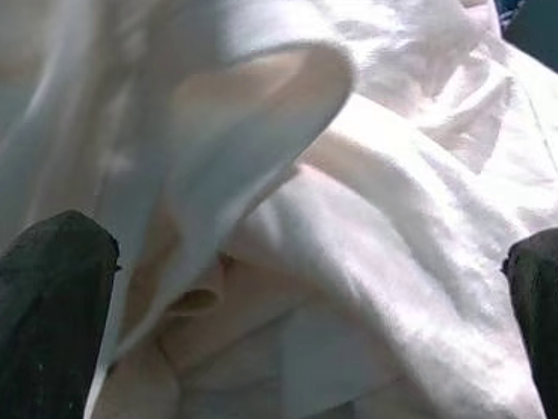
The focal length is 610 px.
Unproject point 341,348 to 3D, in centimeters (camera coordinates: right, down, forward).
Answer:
(1.7, 3.9, 16.8)

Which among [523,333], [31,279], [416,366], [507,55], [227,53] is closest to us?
[31,279]

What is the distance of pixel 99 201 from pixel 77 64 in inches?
1.41

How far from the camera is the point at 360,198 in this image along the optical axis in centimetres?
16.4

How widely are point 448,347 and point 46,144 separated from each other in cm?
11.2

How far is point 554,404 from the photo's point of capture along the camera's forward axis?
0.288ft

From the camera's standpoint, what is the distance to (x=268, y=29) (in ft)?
0.401

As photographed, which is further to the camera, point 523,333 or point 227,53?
point 227,53

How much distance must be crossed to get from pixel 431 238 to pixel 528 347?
7.0 cm

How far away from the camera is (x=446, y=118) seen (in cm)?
18.0

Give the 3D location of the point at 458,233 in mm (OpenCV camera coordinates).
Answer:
(49, 6, 165)

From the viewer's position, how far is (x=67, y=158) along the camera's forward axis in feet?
0.468

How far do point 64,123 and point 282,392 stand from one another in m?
0.097

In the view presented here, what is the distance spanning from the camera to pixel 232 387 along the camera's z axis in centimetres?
18.2

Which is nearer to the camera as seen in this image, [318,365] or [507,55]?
[318,365]

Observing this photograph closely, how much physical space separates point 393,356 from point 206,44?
0.091m

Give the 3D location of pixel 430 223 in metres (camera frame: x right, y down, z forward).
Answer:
(0.042, 0.003, 0.166)

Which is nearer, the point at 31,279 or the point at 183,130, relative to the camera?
the point at 31,279

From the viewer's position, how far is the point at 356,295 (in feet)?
0.504

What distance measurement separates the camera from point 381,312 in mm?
154

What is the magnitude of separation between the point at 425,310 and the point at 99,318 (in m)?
0.095

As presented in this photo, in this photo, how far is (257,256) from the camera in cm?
16.0

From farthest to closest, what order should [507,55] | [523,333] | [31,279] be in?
[507,55] > [523,333] > [31,279]
